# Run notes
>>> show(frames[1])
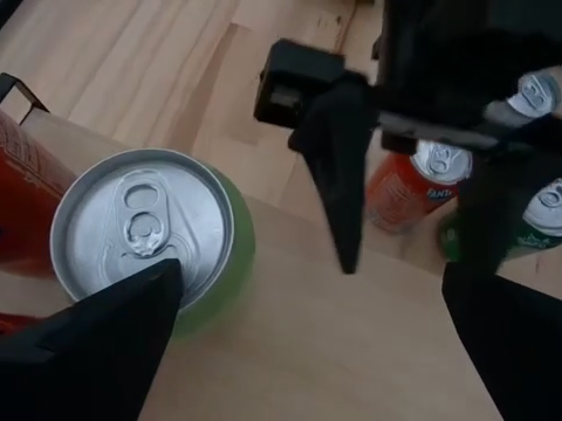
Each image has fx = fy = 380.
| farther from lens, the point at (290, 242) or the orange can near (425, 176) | The orange can near (425, 176) |
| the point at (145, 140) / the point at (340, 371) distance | 30.8 cm |
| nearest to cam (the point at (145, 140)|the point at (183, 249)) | The point at (183, 249) |
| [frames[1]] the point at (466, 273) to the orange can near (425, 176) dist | 20.3 cm |
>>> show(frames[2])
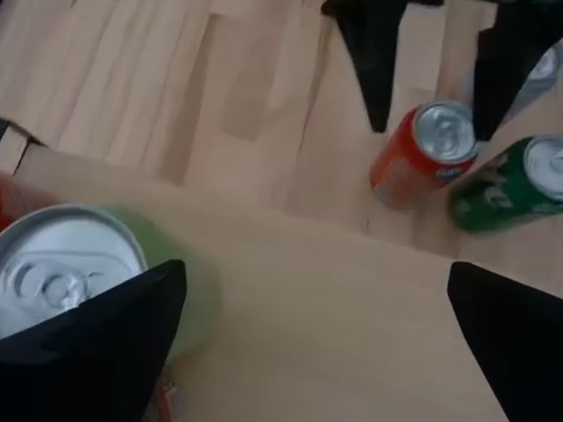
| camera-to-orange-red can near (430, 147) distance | 28.1 cm |
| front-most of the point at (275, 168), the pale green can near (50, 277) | The pale green can near (50, 277) |
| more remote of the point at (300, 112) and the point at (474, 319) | The point at (300, 112) |
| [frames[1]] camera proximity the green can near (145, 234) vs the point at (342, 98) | The green can near (145, 234) |
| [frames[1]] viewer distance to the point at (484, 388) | 21.7 cm |
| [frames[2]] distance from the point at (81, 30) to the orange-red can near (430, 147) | 40.5 cm |
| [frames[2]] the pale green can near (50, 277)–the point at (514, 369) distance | 12.6 cm |
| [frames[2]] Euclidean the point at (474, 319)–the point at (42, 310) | 12.1 cm |
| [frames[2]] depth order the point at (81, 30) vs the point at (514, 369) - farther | The point at (81, 30) |
